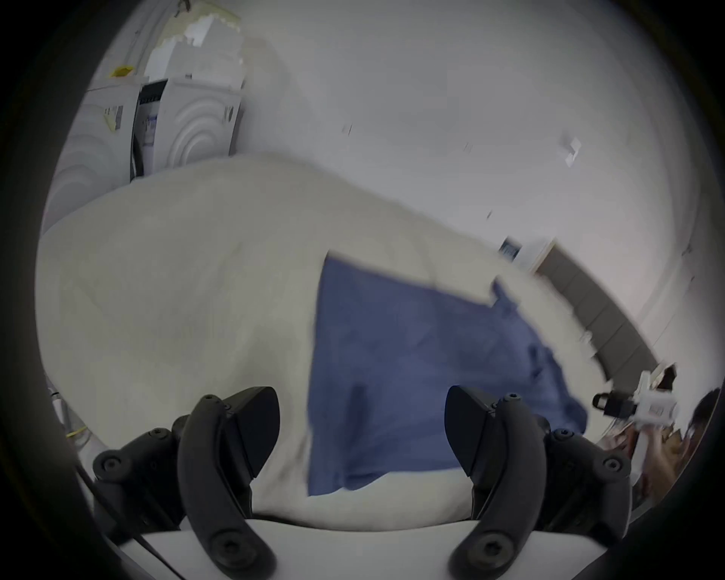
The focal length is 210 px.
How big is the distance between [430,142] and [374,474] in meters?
1.304

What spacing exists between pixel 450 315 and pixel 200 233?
477 millimetres

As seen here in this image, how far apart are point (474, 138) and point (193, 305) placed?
4.555 ft

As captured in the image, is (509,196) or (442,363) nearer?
(442,363)

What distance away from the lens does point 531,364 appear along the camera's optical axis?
375 mm

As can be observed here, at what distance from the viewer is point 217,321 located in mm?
200

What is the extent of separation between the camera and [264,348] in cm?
20.6

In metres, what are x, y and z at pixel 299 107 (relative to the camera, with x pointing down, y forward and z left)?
(-0.982, 0.839, 0.340)

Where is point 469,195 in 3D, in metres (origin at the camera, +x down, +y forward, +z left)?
(-0.571, 1.105, -0.635)

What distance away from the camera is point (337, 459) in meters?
0.153

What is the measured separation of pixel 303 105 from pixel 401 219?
33.44 inches

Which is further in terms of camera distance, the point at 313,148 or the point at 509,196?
the point at 509,196

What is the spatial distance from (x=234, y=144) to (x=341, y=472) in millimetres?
1500

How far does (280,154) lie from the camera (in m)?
0.993

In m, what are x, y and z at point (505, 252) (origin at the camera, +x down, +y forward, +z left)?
(-0.272, 1.309, -1.021)

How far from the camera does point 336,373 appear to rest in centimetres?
21.9

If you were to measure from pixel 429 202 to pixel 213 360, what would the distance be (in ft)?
4.131

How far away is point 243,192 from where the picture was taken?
44.9 cm

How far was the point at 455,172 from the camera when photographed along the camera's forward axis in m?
1.033

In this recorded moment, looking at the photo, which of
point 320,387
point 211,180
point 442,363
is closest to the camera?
point 320,387

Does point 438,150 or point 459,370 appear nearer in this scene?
point 459,370

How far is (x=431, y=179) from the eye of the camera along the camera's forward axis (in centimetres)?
107.0

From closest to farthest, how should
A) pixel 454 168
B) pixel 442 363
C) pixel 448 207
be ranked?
pixel 442 363 → pixel 454 168 → pixel 448 207
